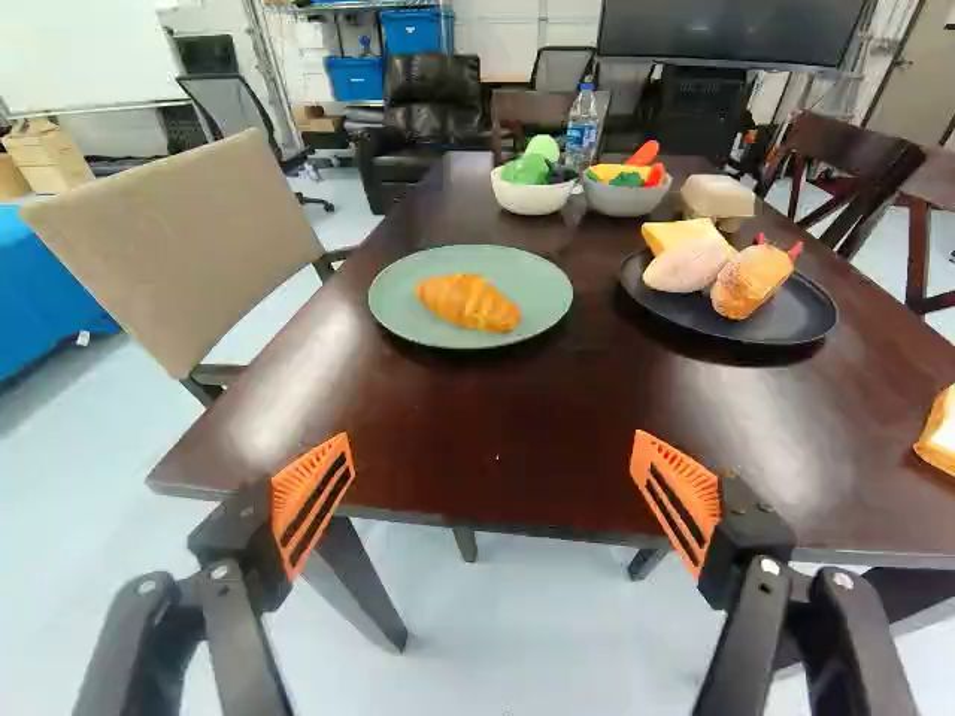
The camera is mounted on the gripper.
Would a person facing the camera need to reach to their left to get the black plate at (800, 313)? yes
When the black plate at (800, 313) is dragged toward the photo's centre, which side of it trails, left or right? right
